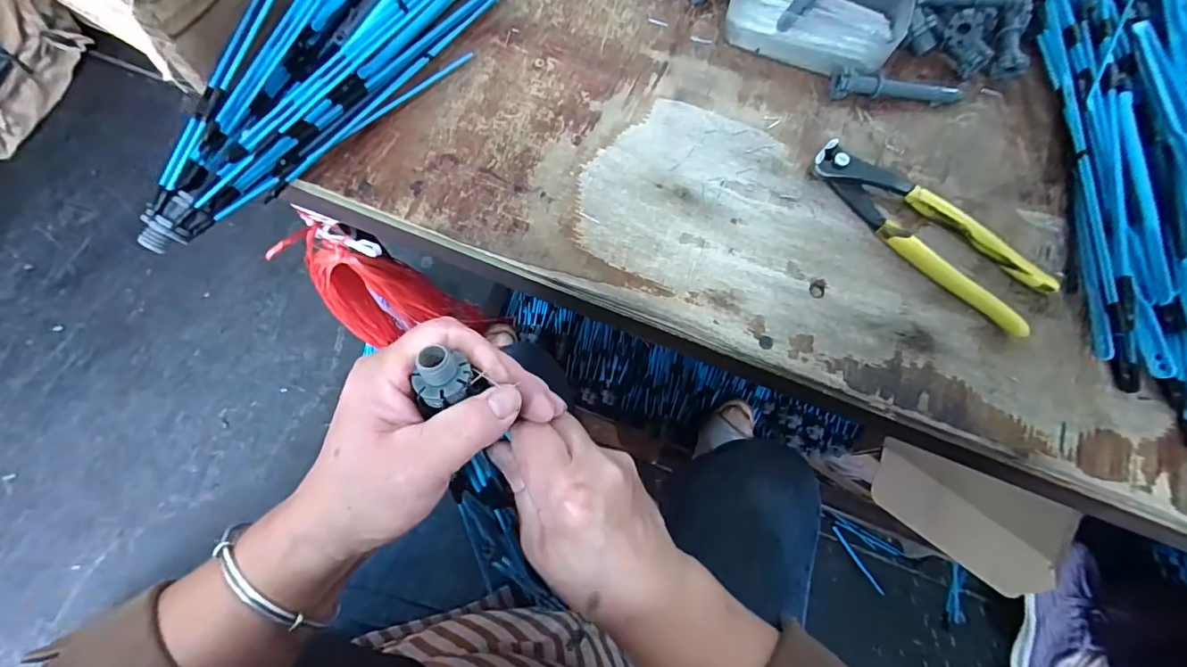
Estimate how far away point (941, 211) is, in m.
0.32
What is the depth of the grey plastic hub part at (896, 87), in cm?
34.9
